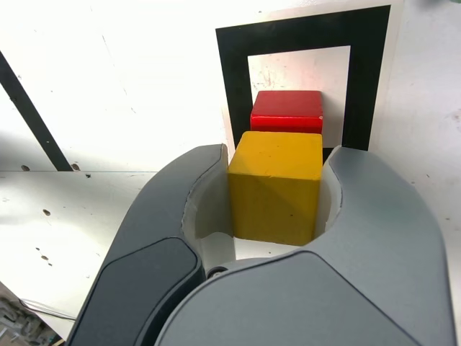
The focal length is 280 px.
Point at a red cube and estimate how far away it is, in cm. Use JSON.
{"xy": [281, 111], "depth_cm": 16.2}
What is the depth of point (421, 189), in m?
0.211
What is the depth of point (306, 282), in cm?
5.7
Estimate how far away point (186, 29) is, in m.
0.177
